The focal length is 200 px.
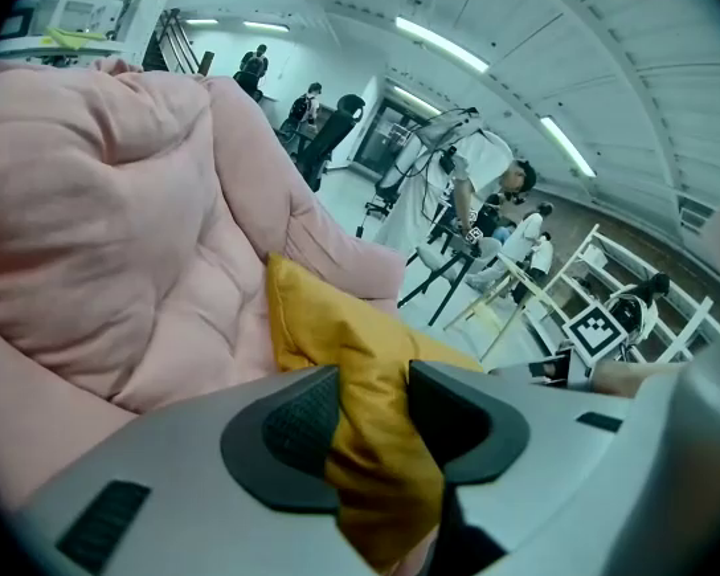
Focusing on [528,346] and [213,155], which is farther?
[528,346]

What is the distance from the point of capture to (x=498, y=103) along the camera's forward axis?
7.104 ft

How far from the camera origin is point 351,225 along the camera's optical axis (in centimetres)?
234.3

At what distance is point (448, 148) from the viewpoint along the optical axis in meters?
0.93

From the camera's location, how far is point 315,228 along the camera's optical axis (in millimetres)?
477

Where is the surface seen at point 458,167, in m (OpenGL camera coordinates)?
(0.571, 0.699, -0.957)

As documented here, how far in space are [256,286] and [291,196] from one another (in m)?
0.21

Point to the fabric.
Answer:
(339, 336)

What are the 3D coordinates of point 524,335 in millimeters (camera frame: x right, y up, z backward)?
(2498, -785, -2472)

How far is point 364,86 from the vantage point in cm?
277.9

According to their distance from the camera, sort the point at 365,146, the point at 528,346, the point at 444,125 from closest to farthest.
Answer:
the point at 444,125, the point at 528,346, the point at 365,146

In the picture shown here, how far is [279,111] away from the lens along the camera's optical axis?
9.776ft

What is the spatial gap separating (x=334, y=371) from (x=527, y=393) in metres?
0.09

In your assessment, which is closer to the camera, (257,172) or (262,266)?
(257,172)

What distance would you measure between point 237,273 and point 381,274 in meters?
0.40

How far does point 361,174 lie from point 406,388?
5216mm

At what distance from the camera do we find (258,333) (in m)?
0.36

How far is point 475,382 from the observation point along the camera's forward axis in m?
0.08
